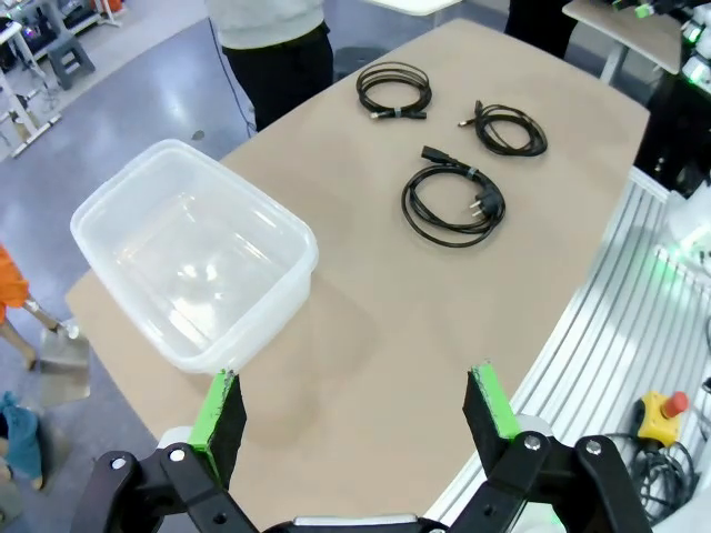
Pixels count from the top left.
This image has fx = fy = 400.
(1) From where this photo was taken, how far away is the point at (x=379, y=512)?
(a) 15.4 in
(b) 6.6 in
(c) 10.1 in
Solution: a
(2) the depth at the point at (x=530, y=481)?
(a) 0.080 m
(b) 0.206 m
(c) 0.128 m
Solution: a
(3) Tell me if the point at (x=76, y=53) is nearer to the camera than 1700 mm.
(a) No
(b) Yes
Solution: a
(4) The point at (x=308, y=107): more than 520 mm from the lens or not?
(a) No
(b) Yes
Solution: b
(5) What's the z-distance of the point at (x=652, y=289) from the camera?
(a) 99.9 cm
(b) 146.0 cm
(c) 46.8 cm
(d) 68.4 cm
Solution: d
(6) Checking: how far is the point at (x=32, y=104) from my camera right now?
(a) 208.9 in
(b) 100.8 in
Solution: b
